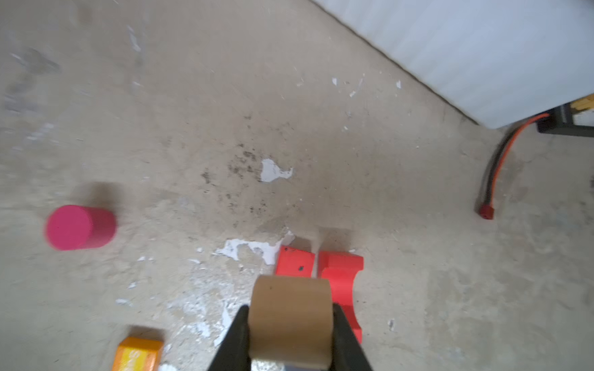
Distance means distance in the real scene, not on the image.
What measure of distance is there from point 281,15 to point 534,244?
347mm

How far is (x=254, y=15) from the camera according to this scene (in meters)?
0.23

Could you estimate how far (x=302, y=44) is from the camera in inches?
9.38

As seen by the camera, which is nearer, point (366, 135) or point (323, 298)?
point (323, 298)

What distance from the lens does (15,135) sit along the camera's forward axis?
0.18 m

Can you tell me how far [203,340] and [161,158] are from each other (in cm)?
14.8

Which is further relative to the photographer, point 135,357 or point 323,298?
point 135,357

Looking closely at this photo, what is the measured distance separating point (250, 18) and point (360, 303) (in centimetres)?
28.0

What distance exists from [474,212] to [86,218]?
0.34 m

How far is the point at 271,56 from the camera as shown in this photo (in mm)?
230

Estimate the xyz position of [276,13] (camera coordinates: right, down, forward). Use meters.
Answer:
(-0.022, -0.168, 0.238)

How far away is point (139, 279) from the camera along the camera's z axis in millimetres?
177

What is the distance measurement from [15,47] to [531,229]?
1.710ft

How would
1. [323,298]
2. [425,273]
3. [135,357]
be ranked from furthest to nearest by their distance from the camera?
[425,273] > [135,357] > [323,298]

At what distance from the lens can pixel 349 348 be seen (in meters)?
0.07

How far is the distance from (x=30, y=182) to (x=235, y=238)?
17.0cm

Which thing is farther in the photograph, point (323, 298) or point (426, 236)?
point (426, 236)

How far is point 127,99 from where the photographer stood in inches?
7.77

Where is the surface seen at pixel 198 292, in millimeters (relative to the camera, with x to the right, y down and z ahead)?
(-82, 83, 184)

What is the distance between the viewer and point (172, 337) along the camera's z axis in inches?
6.91

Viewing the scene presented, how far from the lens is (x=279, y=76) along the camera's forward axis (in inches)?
8.98

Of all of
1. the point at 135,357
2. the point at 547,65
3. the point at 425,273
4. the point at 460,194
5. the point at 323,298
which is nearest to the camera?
the point at 323,298

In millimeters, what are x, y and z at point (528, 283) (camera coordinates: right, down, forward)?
(234, 94, 243)
